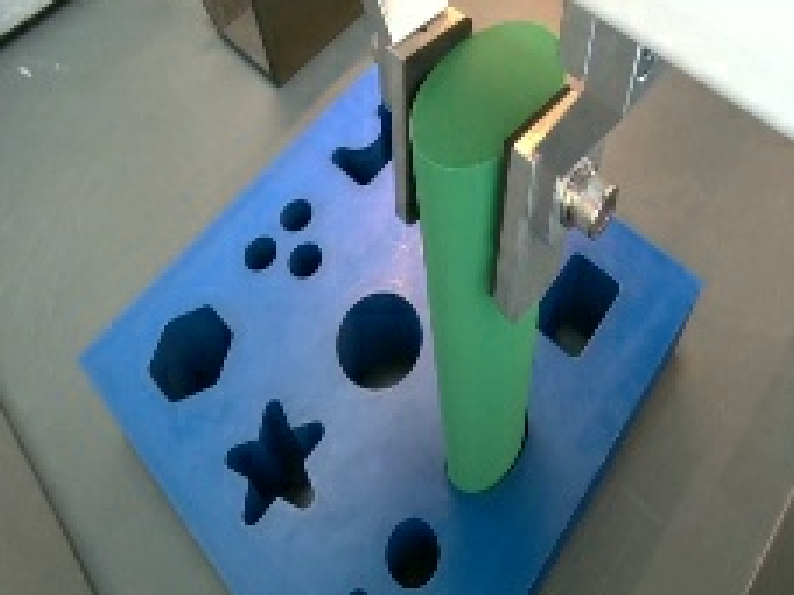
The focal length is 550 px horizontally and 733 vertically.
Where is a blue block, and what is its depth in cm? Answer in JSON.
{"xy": [323, 502], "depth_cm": 24.1}
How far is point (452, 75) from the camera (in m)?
0.129
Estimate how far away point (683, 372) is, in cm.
30.9
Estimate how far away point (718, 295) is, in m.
0.328
